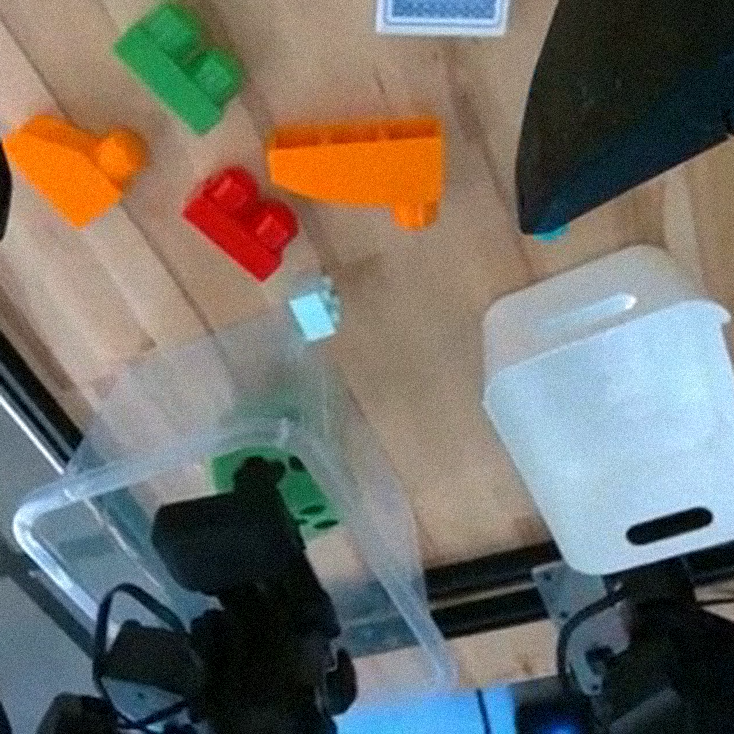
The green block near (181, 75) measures 6.2 centimeters across.
